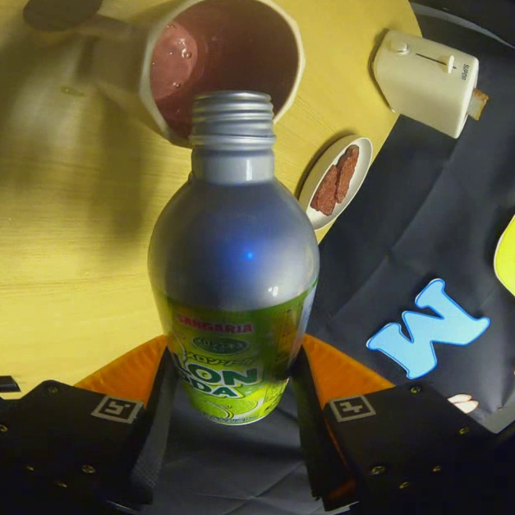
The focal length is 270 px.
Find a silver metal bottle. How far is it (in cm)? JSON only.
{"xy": [233, 253], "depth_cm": 7.5}
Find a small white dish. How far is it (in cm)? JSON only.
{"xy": [320, 220], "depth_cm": 51.6}
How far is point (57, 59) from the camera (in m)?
0.12
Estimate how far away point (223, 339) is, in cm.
8.4
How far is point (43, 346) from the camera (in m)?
0.24
